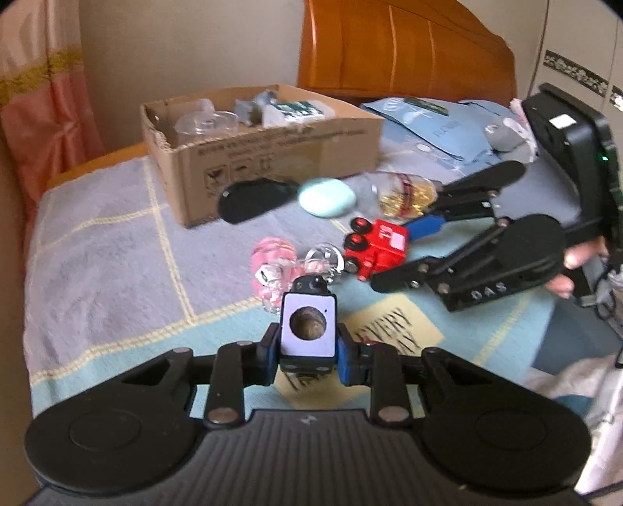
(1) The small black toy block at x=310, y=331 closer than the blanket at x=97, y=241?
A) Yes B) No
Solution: A) Yes
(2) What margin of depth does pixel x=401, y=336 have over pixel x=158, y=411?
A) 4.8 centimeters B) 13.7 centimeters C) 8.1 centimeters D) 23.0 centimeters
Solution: B) 13.7 centimeters
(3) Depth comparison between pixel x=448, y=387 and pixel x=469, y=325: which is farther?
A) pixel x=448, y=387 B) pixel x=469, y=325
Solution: B) pixel x=469, y=325
